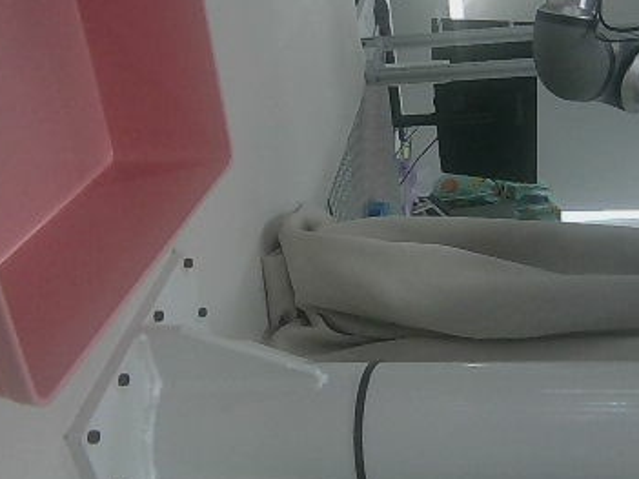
[request] camera to point (363, 332) distance pls
Options: 564 millimeters | 1095 millimeters
[reply] 1095 millimeters
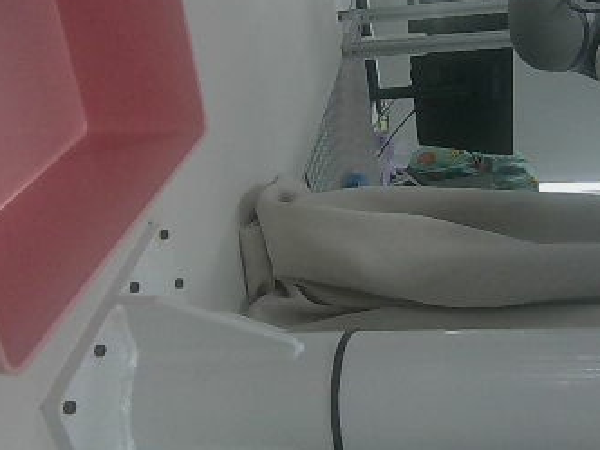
[request] camera to point (234, 0) distance pls
Options: 1086 millimeters | 1588 millimeters
[reply] 1086 millimeters
